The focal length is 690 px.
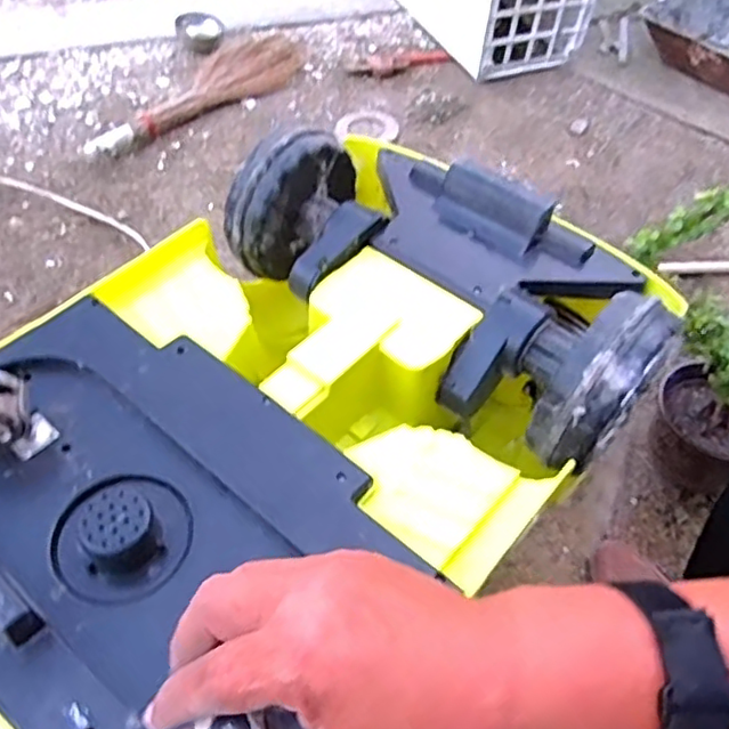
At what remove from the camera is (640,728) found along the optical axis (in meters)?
0.25

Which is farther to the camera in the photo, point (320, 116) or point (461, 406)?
point (320, 116)

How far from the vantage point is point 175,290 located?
25.93 inches

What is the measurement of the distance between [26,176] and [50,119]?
220 mm

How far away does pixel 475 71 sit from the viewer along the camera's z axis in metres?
1.68

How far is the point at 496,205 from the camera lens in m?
0.72

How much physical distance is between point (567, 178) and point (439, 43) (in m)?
0.57

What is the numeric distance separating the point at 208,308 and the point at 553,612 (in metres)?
0.47

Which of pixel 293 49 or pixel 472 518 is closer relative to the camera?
pixel 472 518

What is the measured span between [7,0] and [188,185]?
938mm

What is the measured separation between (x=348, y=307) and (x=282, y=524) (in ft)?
0.78

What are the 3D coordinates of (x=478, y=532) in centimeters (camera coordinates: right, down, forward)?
(8.7, 12.8, 52.4)

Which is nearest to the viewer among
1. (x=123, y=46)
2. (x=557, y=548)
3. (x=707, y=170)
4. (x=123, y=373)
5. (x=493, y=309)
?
(x=123, y=373)

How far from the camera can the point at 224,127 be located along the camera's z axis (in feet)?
5.11

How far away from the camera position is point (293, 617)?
0.838 feet

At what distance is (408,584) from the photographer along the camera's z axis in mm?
289

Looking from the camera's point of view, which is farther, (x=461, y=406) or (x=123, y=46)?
(x=123, y=46)

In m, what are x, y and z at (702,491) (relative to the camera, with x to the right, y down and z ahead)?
(0.482, 0.181, 0.995)

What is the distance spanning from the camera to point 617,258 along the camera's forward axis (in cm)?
70.9

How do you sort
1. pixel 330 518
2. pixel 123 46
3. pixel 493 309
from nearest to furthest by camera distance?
1. pixel 330 518
2. pixel 493 309
3. pixel 123 46

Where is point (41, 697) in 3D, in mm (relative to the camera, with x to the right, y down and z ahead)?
(-203, 209, 421)

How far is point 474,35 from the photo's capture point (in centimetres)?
165.3

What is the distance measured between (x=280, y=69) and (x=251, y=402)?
133.5cm
